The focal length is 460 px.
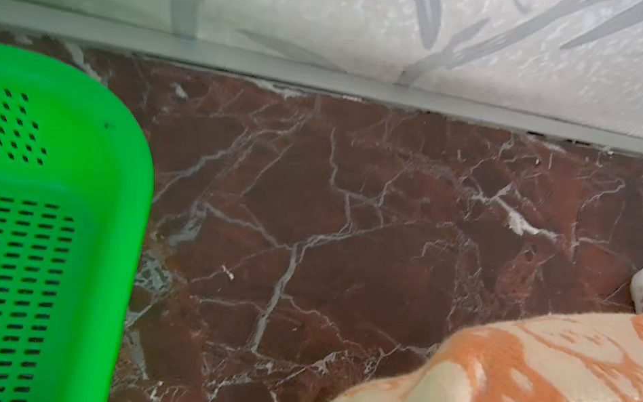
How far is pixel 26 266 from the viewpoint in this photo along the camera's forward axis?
34.2cm

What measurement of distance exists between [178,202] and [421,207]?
20.2 cm

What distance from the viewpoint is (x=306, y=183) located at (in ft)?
1.334

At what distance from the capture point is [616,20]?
376 millimetres

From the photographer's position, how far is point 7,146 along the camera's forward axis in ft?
1.104

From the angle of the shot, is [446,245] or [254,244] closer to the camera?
[254,244]

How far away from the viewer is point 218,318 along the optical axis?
361 millimetres

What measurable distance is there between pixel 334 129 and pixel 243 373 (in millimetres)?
203

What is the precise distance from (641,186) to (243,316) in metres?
0.489

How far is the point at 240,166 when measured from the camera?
1.310 ft

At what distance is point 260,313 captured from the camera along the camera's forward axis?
1.207 ft

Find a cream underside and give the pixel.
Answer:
(601, 385)

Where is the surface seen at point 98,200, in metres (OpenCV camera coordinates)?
(-0.135, 0.000, 0.339)

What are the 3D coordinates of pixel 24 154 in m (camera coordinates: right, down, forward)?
(-0.175, -0.027, 0.340)

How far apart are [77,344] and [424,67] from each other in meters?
0.355

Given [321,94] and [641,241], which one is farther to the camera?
[641,241]

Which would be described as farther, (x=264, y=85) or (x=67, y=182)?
(x=264, y=85)

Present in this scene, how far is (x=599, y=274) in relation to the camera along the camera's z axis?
1.479ft
